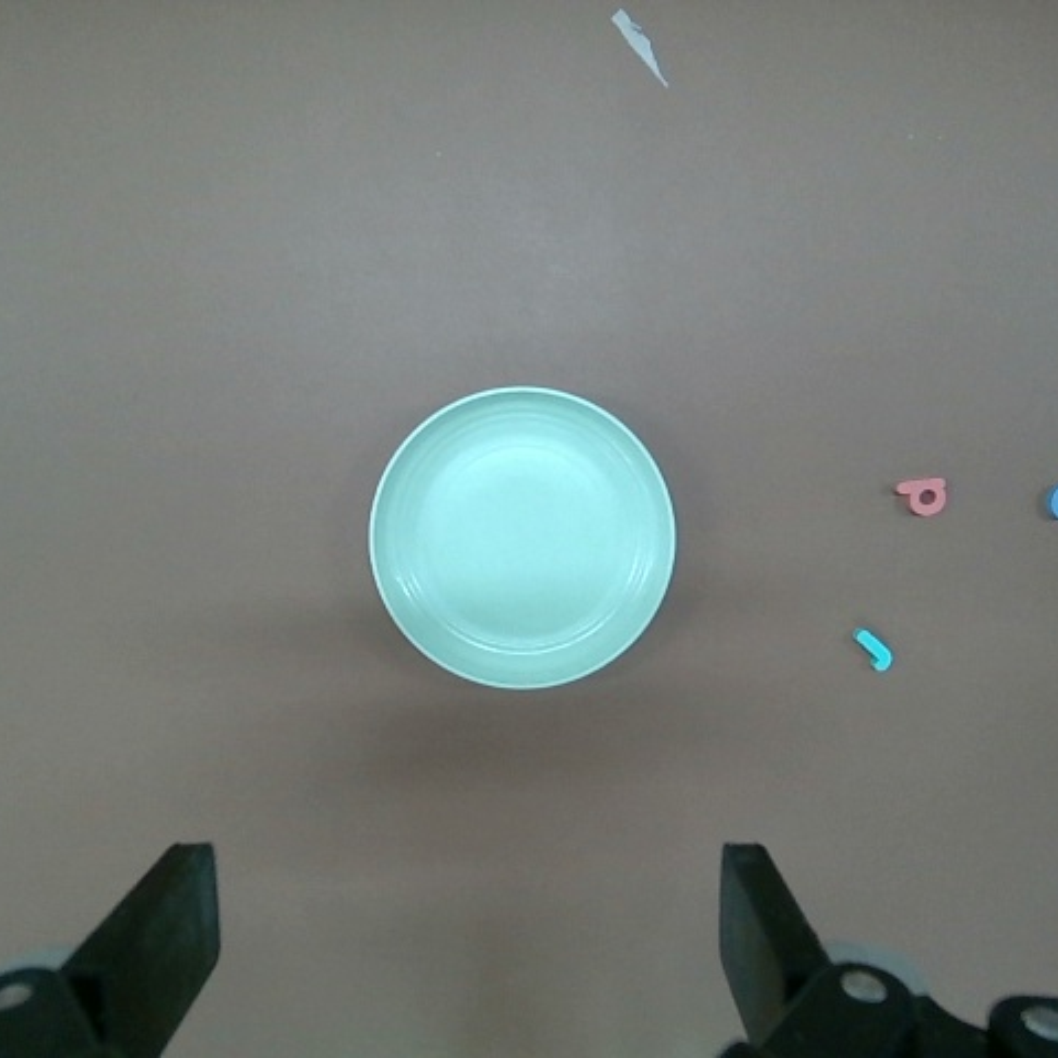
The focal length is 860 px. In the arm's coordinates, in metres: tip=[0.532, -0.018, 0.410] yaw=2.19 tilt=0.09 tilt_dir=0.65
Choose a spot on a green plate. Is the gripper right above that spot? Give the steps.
Green plate: at (521, 512)
Going straight down, the gripper lands at: (507, 520)
Offset right in the image ≈ 0.010 m
Offset up in the image ≈ 0.005 m
Image right, in the arm's axes = (cos(yaw), sin(yaw)) = (cos(2.19), sin(2.19)) = (-0.580, 0.814)
Image up, in the arm's axes = (-sin(yaw), cos(yaw)) = (-0.814, -0.580)
Move = offset right · image right + offset up · image up = 0.010 · (-0.580, 0.814) + 0.005 · (-0.814, -0.580) = (-0.010, 0.005) m
New position = tip + move = (0.532, -0.018) + (-0.010, 0.005) = (0.522, -0.013) m
Length of the move = √((-0.010)² + 0.005²) = 0.011 m
Lined up (within 0.02 m)? 0.011 < 0.02, so yes
